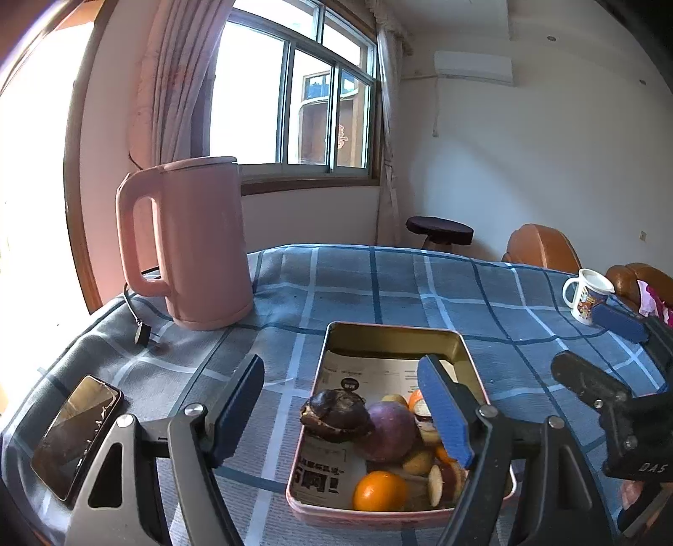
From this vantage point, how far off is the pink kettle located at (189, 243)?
Roughly 27.9 centimeters
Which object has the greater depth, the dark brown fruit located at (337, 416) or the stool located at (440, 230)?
The stool
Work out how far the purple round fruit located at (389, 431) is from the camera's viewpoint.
Roughly 15.5 centimeters
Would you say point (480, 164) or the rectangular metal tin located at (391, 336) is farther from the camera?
Point (480, 164)
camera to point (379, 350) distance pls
Roughly 28.5 centimeters
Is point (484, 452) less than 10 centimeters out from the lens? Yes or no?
Yes
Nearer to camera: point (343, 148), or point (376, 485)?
Point (376, 485)
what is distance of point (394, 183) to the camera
Roughly 237.1 centimeters
